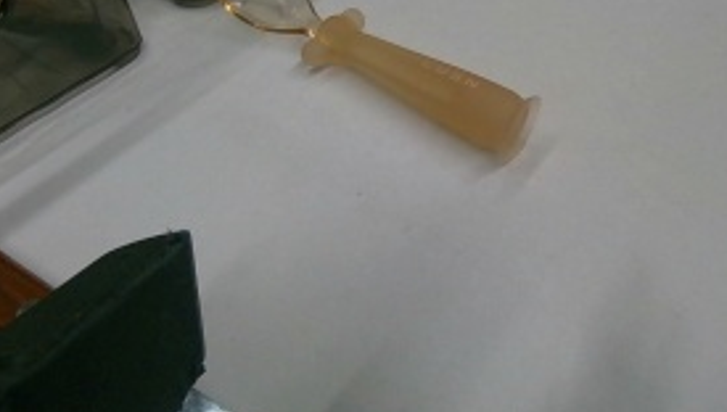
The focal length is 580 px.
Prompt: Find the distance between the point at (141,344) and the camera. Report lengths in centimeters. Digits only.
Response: 7.2

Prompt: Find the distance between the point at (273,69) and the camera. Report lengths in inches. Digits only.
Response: 7.8

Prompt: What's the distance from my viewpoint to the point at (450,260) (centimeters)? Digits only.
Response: 14.8

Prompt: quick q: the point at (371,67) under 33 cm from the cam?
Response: Yes

